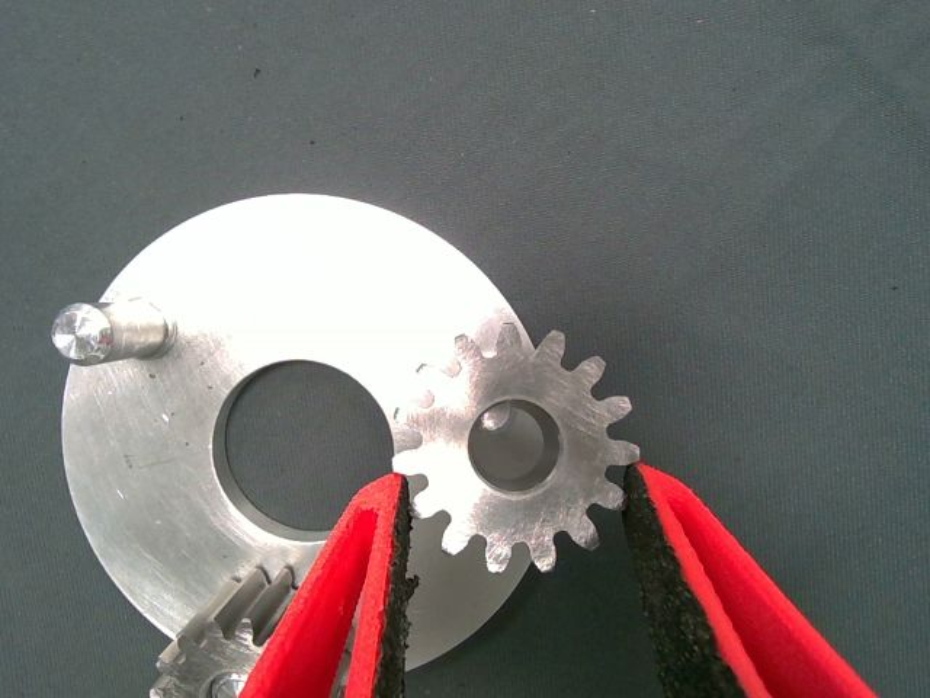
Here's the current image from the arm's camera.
(1) Can you tell how far the bare pin is from the camera in cm? Roughly is fine.
Solution: approx. 12 cm
(2) Roughly how long would you say the bare pin is in cm? Roughly is fine.
Solution: approx. 3 cm
